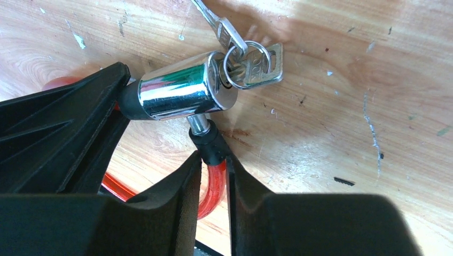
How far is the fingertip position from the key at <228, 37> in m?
Something like 0.079 m.
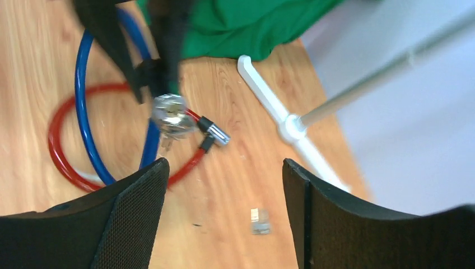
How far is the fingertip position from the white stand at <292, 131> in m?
Something like 0.350 m.
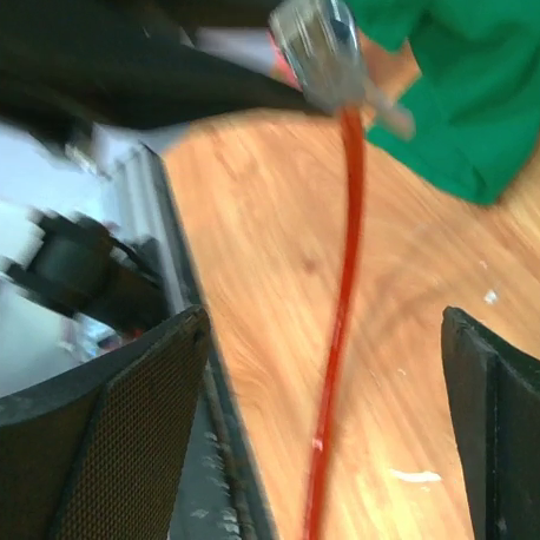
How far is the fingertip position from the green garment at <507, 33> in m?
Something like 0.300 m.
